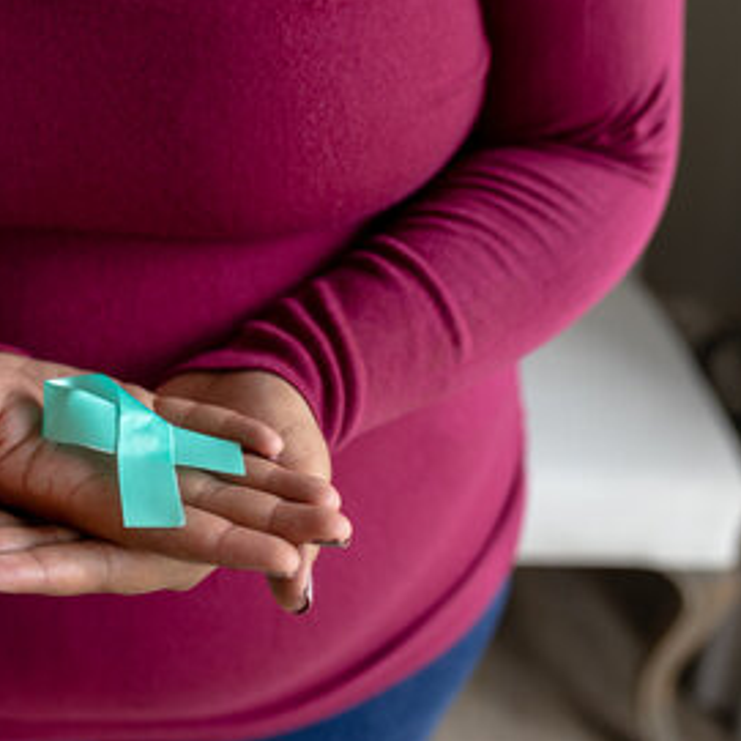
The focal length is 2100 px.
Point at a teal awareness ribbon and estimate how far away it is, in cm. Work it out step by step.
Pixel: (132, 444)
Opposite edges: (45, 386), (241, 474)
Size in pixels = √((241 - 45)² + (474 - 386)²) = 215 px
Actual size ≈ 8.0 cm
Distance from the camera = focal length × actual size / size in pixels = 2100 × 8.0 / 215 = 78.1 cm
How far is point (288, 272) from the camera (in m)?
0.89
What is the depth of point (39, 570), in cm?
76.3
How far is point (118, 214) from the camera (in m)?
0.84
